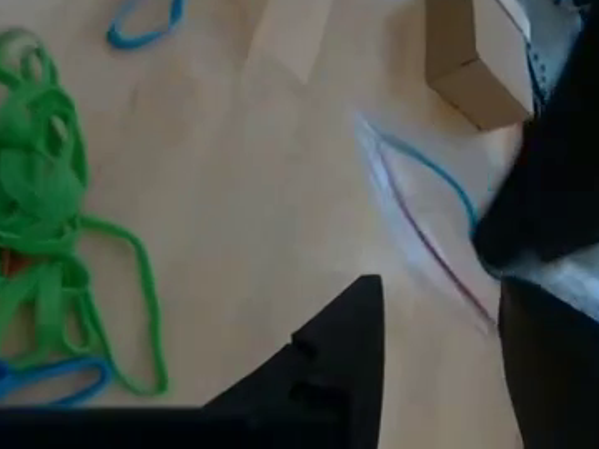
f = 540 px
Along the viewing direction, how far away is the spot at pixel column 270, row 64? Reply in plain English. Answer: The spot at pixel column 270, row 64 appears at a camera distance of 32.4 cm.
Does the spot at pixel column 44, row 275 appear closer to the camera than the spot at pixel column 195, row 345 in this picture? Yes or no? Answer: yes
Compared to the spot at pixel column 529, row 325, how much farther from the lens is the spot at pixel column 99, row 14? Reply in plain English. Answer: Along the optical axis, the spot at pixel column 99, row 14 lies beyond the spot at pixel column 529, row 325 by 17.4 cm.
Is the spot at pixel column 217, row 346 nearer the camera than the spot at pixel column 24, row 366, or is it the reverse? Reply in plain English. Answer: For the spot at pixel column 217, row 346 versus the spot at pixel column 24, row 366, closer to the camera is the spot at pixel column 24, row 366.
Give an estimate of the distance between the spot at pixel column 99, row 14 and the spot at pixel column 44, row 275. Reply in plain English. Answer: The vector from the spot at pixel column 99, row 14 to the spot at pixel column 44, row 275 has a length of 12.2 cm.
